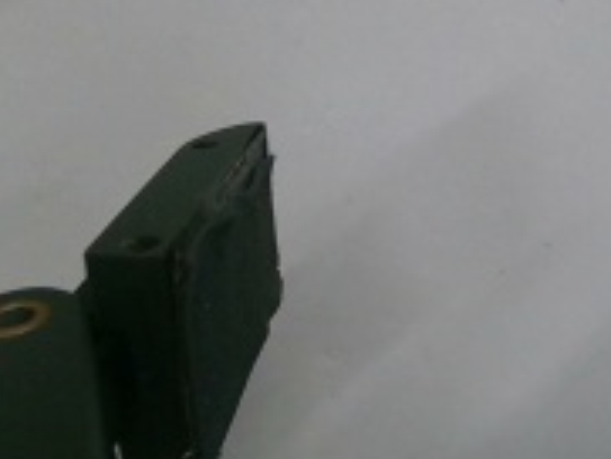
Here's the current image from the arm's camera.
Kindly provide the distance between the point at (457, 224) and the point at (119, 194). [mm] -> 64 millimeters or so.
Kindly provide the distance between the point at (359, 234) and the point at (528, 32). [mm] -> 64 millimeters or so.
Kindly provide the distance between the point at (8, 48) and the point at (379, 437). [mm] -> 100 millimeters or so.
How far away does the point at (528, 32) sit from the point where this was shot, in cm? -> 16.0 centimeters or so.
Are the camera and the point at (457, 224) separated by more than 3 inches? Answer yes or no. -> Yes
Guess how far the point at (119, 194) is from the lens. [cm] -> Estimated at 14.1 centimeters.
